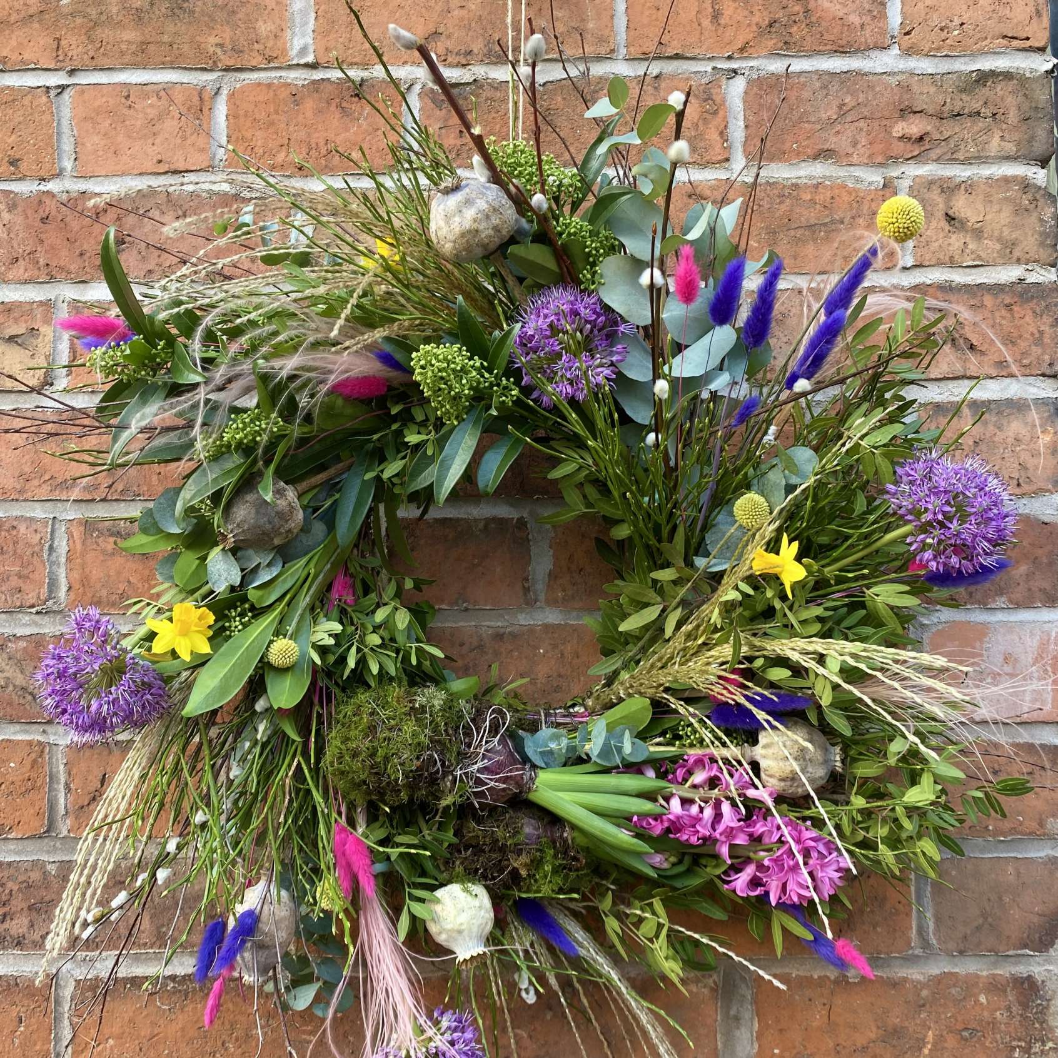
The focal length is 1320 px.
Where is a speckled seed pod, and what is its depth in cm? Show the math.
Pixel: (266, 930)
Endpoints: (257, 982), (272, 883)
Span in pixels = sqrt((272 - 257)**2 + (982 - 883)**2) = 100 px
Real span ~ 6.2 cm
Distance = focal length * real span / span in pixels = 1320 * 6.2 / 100 = 81.8 cm
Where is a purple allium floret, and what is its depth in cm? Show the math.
Pixel: (97, 681)
Endpoints: (59, 640), (142, 726)
Span in pixels = sqrt((142 - 59)**2 + (726 - 640)**2) = 120 px
Real span ~ 7.2 cm
Distance = focal length * real span / span in pixels = 1320 * 7.2 / 120 = 79.2 cm
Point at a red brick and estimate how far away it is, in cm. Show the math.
Pixel: (573, 116)
Endpoints: (421, 116), (726, 119)
Span in pixels = sqrt((726 - 421)**2 + (119 - 116)**2) = 305 px
Real span ~ 21.9 cm
Distance = focal length * real span / span in pixels = 1320 * 21.9 / 305 = 94.8 cm
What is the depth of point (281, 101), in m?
0.957
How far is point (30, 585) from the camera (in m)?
0.947
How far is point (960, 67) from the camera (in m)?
0.947
